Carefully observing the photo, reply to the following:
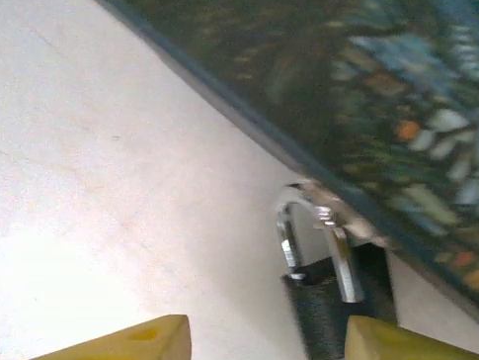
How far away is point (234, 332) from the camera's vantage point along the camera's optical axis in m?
0.13

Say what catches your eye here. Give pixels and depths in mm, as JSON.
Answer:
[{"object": "hanging padlock", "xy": [330, 319], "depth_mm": 104}]

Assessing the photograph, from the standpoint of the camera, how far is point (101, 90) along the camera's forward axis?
5.53 inches

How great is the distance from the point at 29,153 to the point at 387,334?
0.13 m

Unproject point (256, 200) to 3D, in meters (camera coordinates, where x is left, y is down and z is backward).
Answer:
(-0.006, 0.007, -0.132)

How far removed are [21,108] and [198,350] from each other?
10.7 centimetres

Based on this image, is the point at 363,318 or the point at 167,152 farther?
the point at 167,152

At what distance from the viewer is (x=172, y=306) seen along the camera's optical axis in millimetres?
134

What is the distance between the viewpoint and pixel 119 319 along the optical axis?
0.446 ft

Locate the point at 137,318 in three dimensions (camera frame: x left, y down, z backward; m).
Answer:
(0.035, 0.048, -0.135)

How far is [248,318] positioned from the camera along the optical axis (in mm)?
130

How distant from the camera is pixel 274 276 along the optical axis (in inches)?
5.11

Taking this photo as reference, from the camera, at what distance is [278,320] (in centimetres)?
12.9

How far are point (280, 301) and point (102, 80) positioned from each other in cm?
9.9

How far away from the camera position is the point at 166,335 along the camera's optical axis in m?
0.08

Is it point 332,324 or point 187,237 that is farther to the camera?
point 187,237

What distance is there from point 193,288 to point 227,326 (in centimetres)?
1.7

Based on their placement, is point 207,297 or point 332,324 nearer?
point 332,324
